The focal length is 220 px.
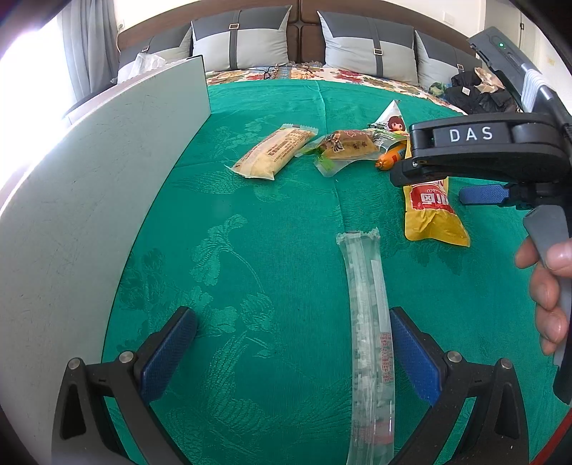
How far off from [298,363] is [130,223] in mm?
148

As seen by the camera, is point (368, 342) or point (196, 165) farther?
point (196, 165)

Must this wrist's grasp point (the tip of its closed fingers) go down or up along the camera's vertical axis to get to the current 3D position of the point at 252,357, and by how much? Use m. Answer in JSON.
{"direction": "down", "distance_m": 0.020}

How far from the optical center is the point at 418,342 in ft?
0.24

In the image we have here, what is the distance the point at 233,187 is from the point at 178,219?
0.166 ft

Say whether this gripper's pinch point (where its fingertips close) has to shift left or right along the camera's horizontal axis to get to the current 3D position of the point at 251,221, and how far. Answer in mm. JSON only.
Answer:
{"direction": "left", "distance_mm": 25}

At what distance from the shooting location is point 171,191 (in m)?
0.17

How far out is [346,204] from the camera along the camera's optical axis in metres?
0.16

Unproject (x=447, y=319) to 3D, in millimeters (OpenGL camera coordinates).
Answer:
(97, -45, -103)

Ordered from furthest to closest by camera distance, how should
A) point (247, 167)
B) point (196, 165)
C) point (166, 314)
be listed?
point (196, 165) → point (247, 167) → point (166, 314)

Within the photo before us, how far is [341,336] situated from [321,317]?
0.01m

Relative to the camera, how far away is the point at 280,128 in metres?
0.21

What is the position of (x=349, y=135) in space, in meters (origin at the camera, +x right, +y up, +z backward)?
(0.054, 0.098, -0.173)

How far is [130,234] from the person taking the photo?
133 millimetres

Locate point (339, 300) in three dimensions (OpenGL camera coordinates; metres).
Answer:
(0.027, -0.030, -0.114)

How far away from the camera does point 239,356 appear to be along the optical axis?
97 mm

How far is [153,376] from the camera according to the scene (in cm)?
6.0

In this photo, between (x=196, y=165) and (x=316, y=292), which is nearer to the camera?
(x=316, y=292)

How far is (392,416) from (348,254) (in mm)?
89

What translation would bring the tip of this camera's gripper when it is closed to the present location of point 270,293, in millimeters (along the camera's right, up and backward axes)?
(-9, 9, 13)

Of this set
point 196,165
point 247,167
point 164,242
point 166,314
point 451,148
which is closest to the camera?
point 451,148

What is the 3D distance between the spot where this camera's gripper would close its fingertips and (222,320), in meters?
0.04

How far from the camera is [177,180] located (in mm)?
178

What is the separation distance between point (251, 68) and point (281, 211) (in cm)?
112.6

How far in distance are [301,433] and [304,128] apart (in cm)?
24.5

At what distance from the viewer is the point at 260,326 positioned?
0.349 feet
